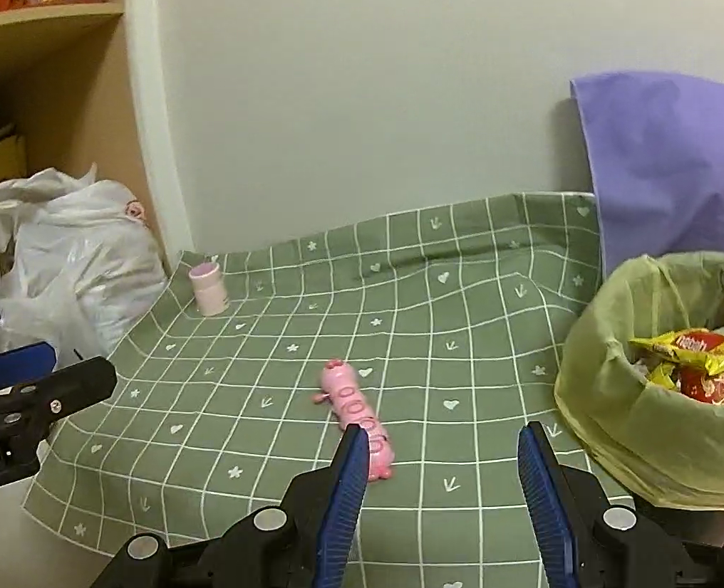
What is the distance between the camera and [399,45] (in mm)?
500

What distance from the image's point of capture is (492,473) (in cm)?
32.9

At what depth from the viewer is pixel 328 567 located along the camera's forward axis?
73 millimetres

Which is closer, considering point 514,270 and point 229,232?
point 514,270

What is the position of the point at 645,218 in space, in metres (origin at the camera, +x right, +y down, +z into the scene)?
(0.309, -0.091, 0.412)

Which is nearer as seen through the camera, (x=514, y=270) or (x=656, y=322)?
(x=656, y=322)

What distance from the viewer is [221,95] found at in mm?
578

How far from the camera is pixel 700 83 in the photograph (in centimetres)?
38.2

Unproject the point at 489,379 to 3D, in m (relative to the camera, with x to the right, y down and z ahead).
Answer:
(0.131, 0.089, 0.437)

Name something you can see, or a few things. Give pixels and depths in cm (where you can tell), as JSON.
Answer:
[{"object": "green checked tablecloth", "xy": [271, 375], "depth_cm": 49.6}, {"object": "white plastic bag", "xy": [72, 268], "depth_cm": 46.9}, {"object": "yellow-green bag", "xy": [699, 425], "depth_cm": 20.9}, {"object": "small pink cup", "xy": [209, 290], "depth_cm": 62.9}, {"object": "pink segmented toy", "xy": [360, 418]}, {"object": "yellow packet", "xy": [699, 347]}]

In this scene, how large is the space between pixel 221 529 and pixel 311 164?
1.552 feet

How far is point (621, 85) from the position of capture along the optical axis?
416 mm

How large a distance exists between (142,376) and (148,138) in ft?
1.12

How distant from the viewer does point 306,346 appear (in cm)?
53.6

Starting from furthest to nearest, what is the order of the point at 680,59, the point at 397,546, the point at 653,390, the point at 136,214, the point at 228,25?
1. the point at 136,214
2. the point at 228,25
3. the point at 680,59
4. the point at 397,546
5. the point at 653,390

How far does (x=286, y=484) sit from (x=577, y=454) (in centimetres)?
25.1

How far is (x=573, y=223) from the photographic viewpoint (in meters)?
0.48

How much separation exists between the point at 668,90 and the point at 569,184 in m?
0.19
